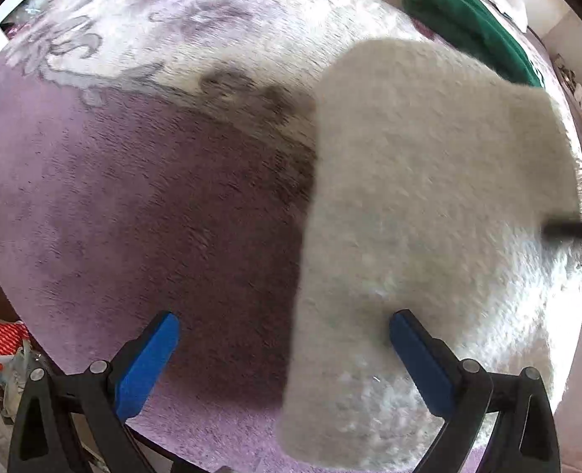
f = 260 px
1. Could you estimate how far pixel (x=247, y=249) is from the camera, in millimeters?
156
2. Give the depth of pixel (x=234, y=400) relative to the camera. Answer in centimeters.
13.7
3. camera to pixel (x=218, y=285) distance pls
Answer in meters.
0.149
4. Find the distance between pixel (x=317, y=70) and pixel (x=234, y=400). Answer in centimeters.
26.3
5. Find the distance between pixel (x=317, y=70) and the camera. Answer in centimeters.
18.7
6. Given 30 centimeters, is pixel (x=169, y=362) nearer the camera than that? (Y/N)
Y
